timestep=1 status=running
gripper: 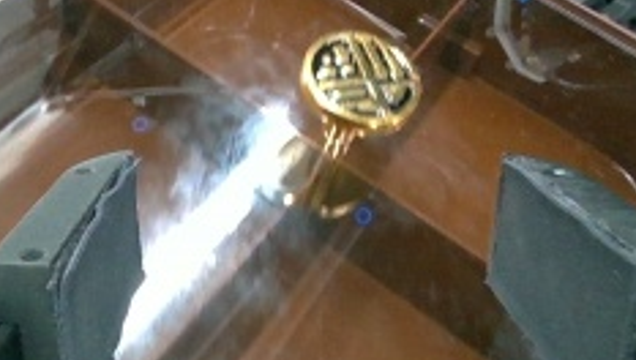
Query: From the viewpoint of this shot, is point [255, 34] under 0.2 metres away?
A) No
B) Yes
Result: A) No
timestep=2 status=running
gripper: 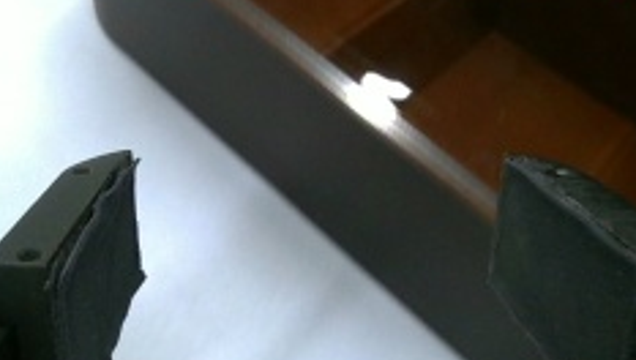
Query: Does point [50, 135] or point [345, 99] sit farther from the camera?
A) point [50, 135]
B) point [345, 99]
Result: A) point [50, 135]
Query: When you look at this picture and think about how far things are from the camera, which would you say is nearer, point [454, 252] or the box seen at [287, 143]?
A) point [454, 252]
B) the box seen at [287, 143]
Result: A) point [454, 252]
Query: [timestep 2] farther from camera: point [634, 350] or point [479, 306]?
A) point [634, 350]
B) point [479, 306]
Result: B) point [479, 306]
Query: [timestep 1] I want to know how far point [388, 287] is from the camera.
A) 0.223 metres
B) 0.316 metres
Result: A) 0.223 metres
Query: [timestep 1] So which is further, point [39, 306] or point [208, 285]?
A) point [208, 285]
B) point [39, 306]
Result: A) point [208, 285]
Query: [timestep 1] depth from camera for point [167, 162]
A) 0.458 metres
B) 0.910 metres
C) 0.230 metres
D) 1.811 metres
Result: C) 0.230 metres
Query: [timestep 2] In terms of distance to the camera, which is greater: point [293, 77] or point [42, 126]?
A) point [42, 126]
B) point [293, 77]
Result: A) point [42, 126]
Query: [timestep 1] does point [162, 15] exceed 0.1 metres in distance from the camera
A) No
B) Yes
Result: B) Yes
